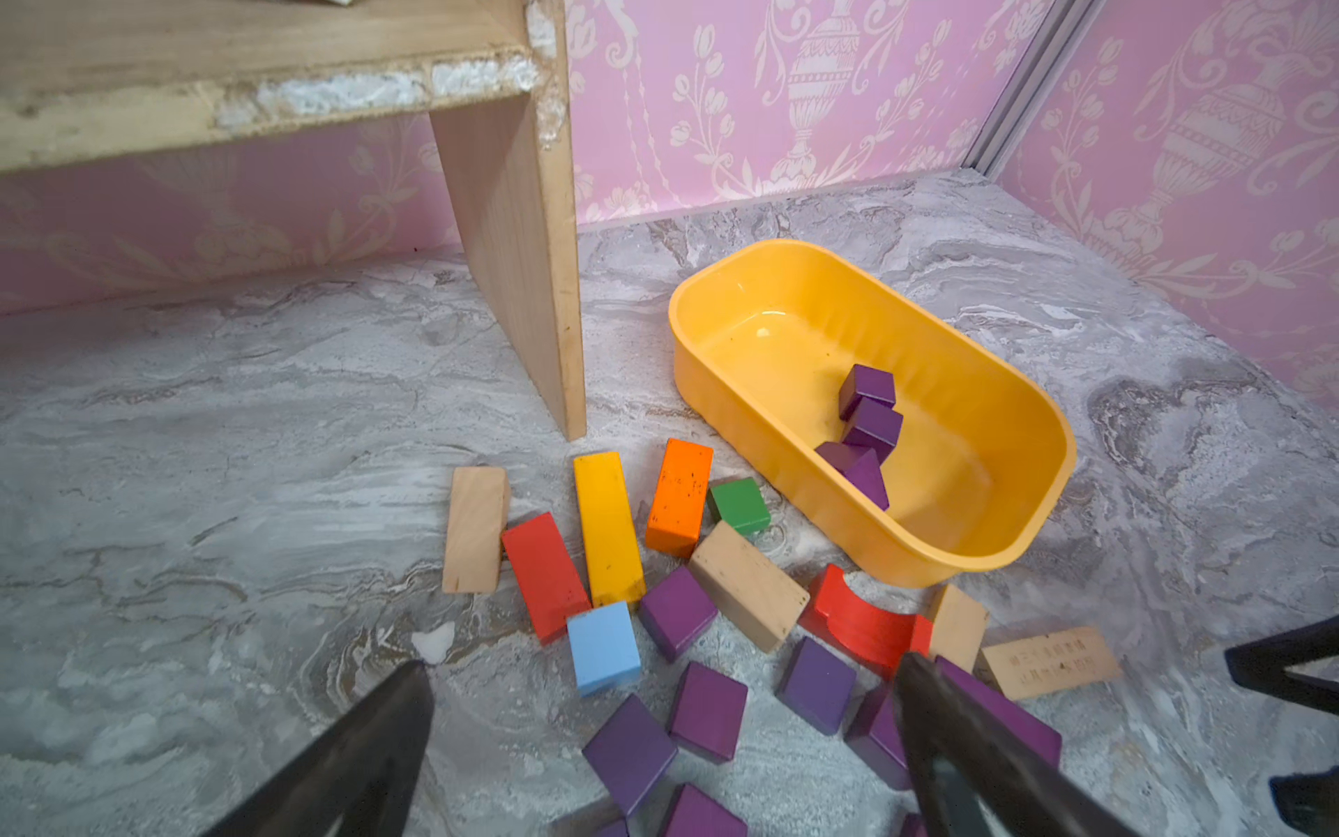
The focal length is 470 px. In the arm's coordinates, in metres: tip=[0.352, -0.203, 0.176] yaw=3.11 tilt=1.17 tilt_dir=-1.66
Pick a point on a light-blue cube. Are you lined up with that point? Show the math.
Light-blue cube: at (607, 660)
Going straight down, the gripper lands at: (627, 756)
Error right in the image ≈ -0.011 m
Error up in the image ≈ 0.035 m
Image right, in the arm's axes = (cos(yaw), sin(yaw)) = (cos(3.11), sin(3.11)) = (-1.000, 0.032)
Image up, in the arm's axes = (-sin(yaw), cos(yaw)) = (-0.032, -1.000)
Move = error right × image right + error up × image up = -0.011 × (-1.000, 0.032) + 0.035 × (-0.032, -1.000) = (0.010, -0.035) m
Target = tip + move = (0.352, -0.203) + (0.010, -0.035) = (0.362, -0.238) m
Distance to move = √(0.010² + (-0.035)²) = 0.036 m
Lined up (within 0.02 m)? 0.036 ≥ 0.02, so no
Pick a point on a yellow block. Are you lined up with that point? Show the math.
Yellow block: at (602, 489)
Going straight down, the gripper lands at: (627, 756)
Error right in the image ≈ -0.021 m
Error up in the image ≈ 0.126 m
Image right, in the arm's axes = (cos(yaw), sin(yaw)) = (cos(3.11), sin(3.11)) = (-1.000, 0.032)
Image up, in the arm's axes = (-sin(yaw), cos(yaw)) = (-0.032, -1.000)
Move = error right × image right + error up × image up = -0.021 × (-1.000, 0.032) + 0.126 × (-0.032, -1.000) = (0.017, -0.127) m
Target = tip + move = (0.352, -0.203) + (0.017, -0.127) = (0.369, -0.330) m
Distance to move = √(0.017² + (-0.127)²) = 0.128 m
Lined up (within 0.02 m)? 0.128 ≥ 0.02, so no
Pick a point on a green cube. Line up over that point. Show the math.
Green cube: at (736, 503)
Going straight down, the gripper lands at: (627, 756)
Error right in the image ≈ 0.062 m
Error up in the image ≈ 0.122 m
Image right, in the arm's axes = (cos(yaw), sin(yaw)) = (cos(3.11), sin(3.11)) = (-1.000, 0.032)
Image up, in the arm's axes = (-sin(yaw), cos(yaw)) = (-0.032, -1.000)
Move = error right × image right + error up × image up = 0.062 × (-1.000, 0.032) + 0.122 × (-0.032, -1.000) = (-0.066, -0.120) m
Target = tip + move = (0.352, -0.203) + (-0.066, -0.120) = (0.286, -0.323) m
Distance to move = √((-0.066)² + (-0.120)²) = 0.137 m
Lined up before the move (within 0.02 m)? 0.137 ≥ 0.02, so no
